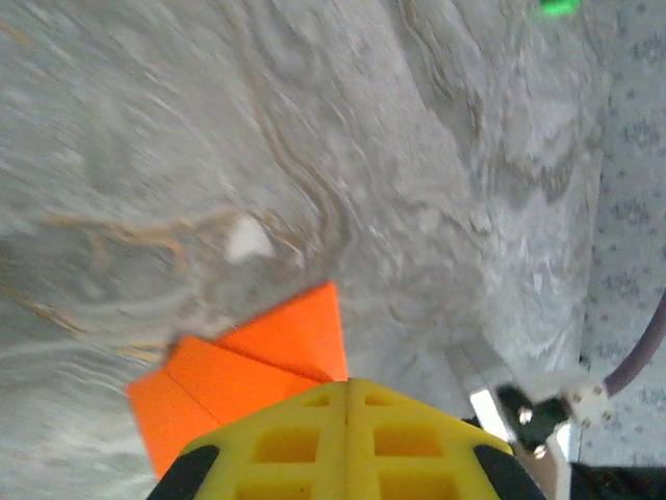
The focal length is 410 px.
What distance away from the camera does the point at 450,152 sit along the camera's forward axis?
0.863ft

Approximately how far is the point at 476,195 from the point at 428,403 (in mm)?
153

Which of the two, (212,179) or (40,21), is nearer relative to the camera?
(40,21)

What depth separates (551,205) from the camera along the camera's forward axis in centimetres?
42.7

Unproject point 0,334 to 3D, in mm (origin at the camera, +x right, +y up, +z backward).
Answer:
(-90, -22, -108)

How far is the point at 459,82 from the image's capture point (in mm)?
261

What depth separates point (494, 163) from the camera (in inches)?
12.35

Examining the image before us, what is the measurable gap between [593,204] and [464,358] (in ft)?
1.55

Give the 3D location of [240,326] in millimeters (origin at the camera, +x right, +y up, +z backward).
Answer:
(-39, -30, -163)

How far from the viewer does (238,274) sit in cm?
15.9

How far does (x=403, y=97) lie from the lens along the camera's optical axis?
0.22 meters

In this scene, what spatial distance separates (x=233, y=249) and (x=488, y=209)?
0.23 meters

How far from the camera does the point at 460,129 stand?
0.884 ft

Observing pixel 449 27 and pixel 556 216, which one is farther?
pixel 556 216

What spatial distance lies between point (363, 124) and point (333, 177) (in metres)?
0.03

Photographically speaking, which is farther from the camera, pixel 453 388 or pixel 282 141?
pixel 453 388

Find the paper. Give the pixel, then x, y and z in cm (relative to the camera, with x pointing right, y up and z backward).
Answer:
(250,365), at (-3.2, -4.1, -14.7)

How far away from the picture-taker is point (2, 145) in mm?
103
